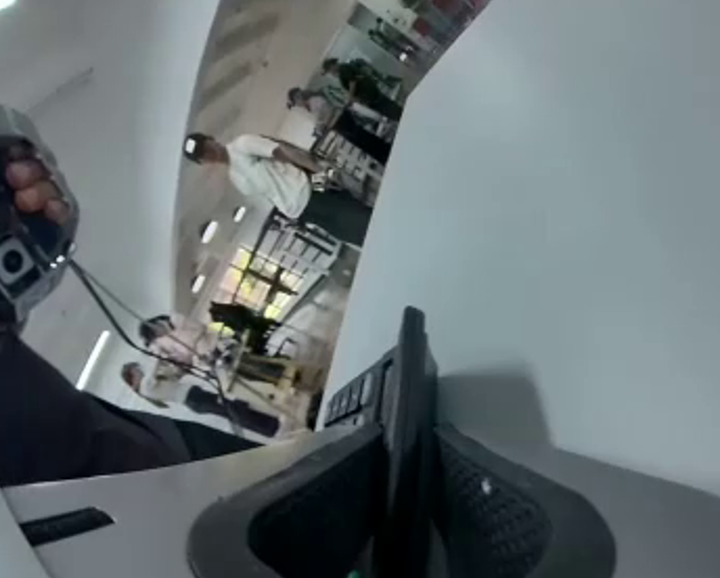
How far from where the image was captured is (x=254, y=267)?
3655 mm

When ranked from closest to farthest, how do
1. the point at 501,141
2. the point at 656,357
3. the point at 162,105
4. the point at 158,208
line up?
1. the point at 656,357
2. the point at 501,141
3. the point at 162,105
4. the point at 158,208

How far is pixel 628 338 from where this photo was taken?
0.249ft

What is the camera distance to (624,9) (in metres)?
0.121

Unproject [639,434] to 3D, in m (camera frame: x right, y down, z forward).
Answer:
(0.073, 0.041, 0.062)

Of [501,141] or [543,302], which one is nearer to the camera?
[543,302]

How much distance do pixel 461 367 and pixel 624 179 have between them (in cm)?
10.9

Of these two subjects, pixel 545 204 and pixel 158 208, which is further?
pixel 158 208

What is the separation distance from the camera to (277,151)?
5.308 feet

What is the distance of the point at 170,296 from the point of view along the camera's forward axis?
3987mm

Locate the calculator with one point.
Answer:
(405, 390)

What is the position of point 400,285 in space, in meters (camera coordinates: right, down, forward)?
(0.031, -0.002, 0.236)

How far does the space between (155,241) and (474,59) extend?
13.485 feet

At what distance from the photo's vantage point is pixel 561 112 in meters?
0.149

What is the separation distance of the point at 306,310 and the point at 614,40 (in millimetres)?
3762

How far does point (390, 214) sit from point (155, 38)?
2654mm

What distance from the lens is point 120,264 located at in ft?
12.111

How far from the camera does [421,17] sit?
3.625m
